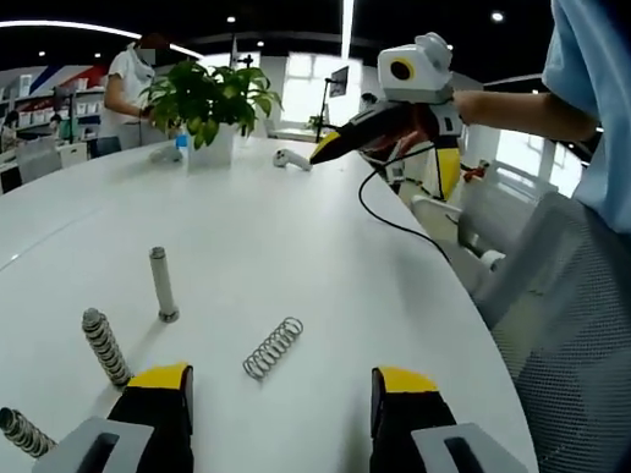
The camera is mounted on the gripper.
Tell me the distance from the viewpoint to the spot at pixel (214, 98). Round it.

57 centimetres

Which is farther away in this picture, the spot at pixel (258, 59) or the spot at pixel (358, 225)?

the spot at pixel (258, 59)

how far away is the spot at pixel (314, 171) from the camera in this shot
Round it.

76 centimetres

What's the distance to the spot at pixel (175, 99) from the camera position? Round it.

54 centimetres

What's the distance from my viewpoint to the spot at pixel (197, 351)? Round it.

15 centimetres

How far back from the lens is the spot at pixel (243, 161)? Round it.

78 centimetres

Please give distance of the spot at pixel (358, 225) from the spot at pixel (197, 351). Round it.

31 centimetres

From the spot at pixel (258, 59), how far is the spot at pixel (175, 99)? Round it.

537 centimetres

